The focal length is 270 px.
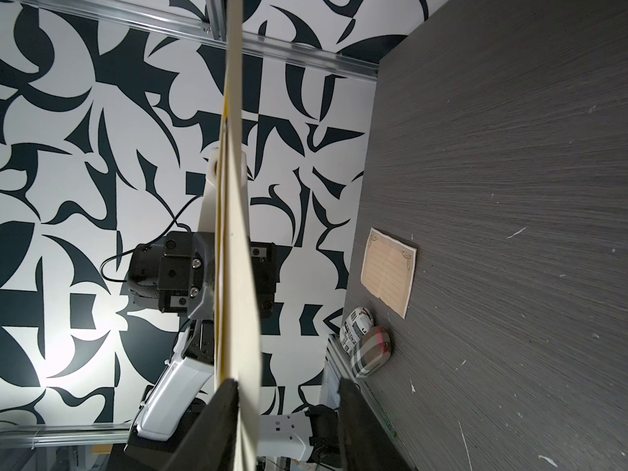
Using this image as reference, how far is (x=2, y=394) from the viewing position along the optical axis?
63.5 centimetres

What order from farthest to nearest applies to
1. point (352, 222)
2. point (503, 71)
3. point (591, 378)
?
1. point (352, 222)
2. point (503, 71)
3. point (591, 378)

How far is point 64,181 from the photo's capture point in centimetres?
60.3

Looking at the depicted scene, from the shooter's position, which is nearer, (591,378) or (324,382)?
(591,378)

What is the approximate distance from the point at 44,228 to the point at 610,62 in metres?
0.996

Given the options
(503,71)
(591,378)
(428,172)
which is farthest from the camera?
(428,172)

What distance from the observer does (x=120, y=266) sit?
665 millimetres

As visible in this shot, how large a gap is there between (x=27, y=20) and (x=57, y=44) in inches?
2.55

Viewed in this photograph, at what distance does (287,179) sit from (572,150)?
57.4cm

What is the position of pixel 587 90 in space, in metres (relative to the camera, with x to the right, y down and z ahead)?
(0.259, -0.129, 0.279)

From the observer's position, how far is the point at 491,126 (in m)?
0.374

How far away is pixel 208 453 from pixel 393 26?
0.698 meters

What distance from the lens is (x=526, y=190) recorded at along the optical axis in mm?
324

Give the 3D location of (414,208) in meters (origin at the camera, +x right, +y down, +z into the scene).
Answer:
(0.182, -0.045, 0.511)

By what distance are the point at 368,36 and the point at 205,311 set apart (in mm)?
650

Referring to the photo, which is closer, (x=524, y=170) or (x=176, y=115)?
(x=524, y=170)

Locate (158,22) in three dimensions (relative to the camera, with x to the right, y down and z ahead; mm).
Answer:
(-352, -448, 582)

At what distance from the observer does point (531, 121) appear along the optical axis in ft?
1.070

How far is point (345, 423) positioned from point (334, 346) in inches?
30.20

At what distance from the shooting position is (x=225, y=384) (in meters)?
0.086

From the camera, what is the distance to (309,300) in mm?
829

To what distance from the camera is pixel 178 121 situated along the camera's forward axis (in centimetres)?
64.9

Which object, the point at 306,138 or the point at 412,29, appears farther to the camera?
the point at 306,138
